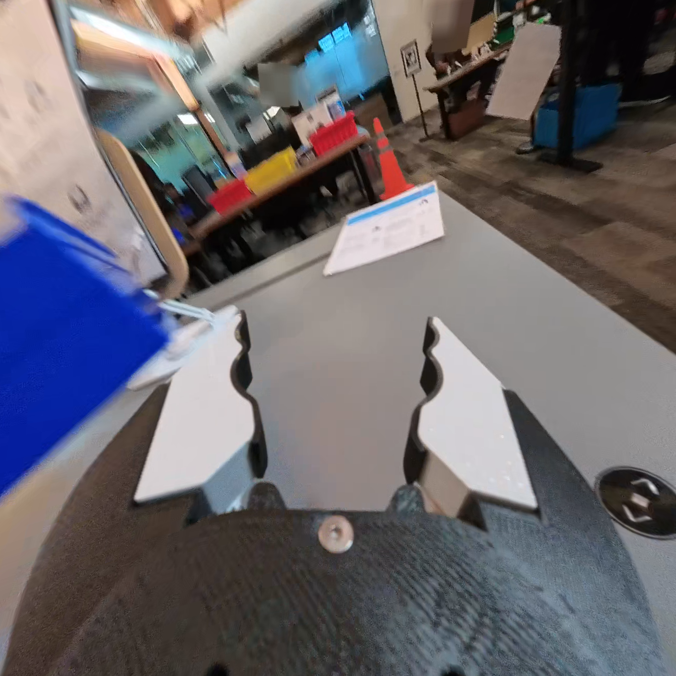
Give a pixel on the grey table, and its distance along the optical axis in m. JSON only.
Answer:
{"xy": [365, 311], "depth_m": 0.390}

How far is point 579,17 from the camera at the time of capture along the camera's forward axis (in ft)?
5.120

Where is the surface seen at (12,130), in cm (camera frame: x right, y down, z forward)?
(-46.1, -29.4, 40.1)

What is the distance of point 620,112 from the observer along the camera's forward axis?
83.63 inches

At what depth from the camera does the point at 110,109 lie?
4.855 metres

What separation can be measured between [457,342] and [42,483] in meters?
0.646

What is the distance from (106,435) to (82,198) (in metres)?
0.362

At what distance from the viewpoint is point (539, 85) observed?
1816 mm

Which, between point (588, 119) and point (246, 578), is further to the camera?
point (588, 119)

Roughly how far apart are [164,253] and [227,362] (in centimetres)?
39.3

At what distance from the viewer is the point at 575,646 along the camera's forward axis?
3.9 centimetres

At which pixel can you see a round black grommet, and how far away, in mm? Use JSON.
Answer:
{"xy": [640, 501], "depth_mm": 148}

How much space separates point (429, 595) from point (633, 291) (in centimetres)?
147.3

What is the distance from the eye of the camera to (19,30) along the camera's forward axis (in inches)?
15.36

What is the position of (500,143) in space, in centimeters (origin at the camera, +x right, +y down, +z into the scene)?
(160.3, -192.7, 280.4)

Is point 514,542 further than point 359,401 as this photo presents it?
No

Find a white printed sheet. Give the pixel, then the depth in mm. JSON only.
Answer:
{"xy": [391, 230], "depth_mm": 548}

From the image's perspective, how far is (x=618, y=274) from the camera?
111.6 cm

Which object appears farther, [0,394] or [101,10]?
[101,10]

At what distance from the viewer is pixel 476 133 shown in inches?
133.78
